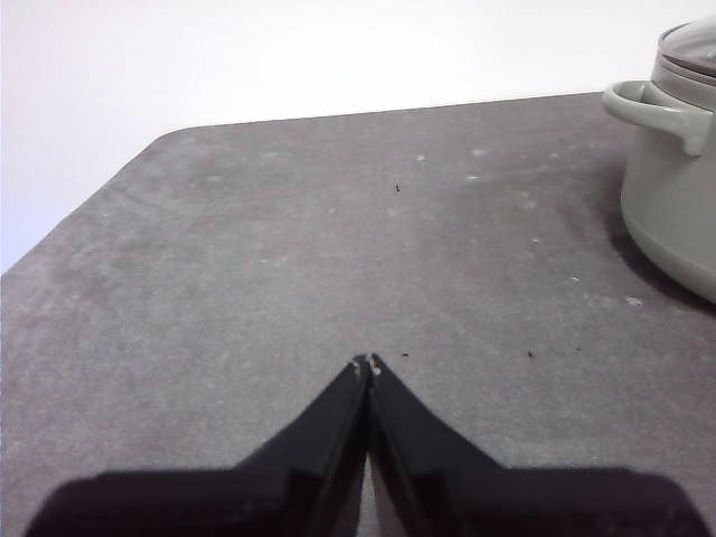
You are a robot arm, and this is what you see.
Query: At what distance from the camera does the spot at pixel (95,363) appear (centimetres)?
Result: Around 33.4 centimetres.
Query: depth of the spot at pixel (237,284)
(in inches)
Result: Around 15.5 inches.
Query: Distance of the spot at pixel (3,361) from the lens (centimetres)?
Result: Around 34.4 centimetres.
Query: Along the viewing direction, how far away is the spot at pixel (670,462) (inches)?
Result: Around 9.2 inches.
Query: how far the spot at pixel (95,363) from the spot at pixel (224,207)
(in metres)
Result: Around 0.228 metres.
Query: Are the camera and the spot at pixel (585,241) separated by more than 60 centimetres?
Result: No.
